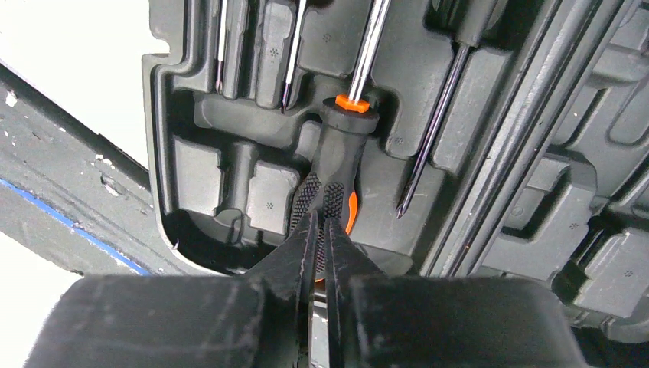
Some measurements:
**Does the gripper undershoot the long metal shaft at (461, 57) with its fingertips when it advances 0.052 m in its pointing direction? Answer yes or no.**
No.

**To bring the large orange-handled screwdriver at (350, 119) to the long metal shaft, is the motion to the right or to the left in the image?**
Right.

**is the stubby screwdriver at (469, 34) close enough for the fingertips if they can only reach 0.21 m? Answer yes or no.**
Yes.

